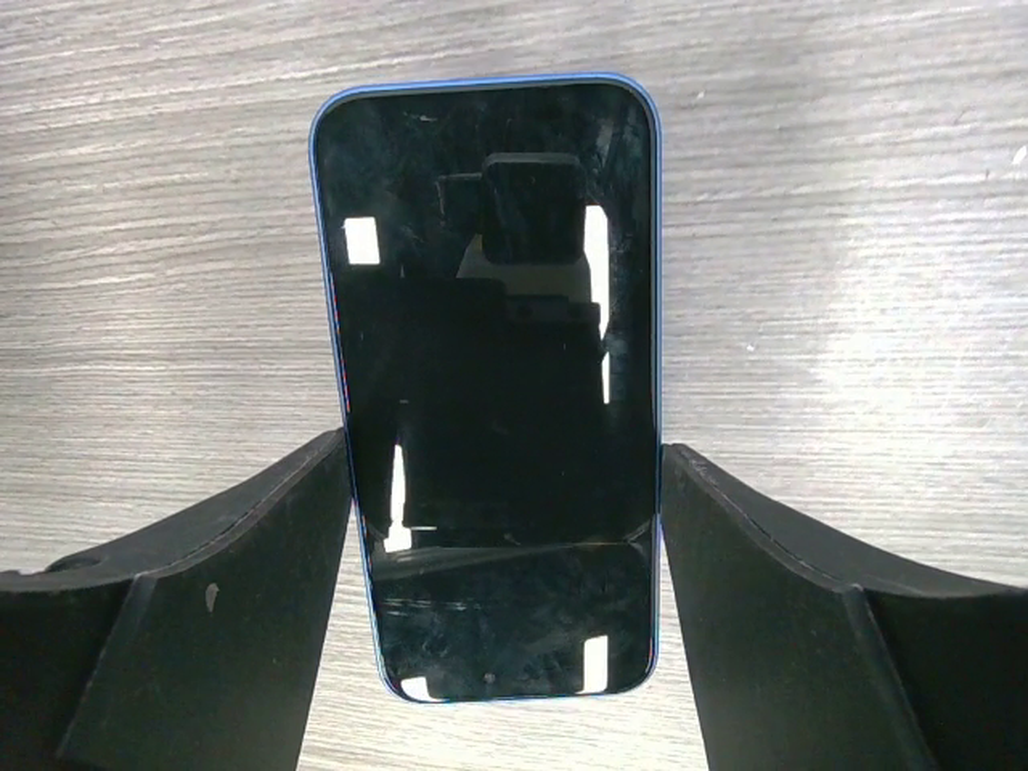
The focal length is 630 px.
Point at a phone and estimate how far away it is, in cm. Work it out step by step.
Pixel: (484, 322)
Opposite edges: (481, 80), (510, 698)
Size in pixels = sqrt((510 - 481)**2 + (698 - 80)**2) = 619 px
True size ~ 14.2 cm
Distance from the camera = focal length * true size / size in pixels = 630 * 14.2 / 619 = 14.5 cm
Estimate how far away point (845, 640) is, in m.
0.07
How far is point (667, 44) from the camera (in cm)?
19.1
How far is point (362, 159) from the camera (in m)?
0.12
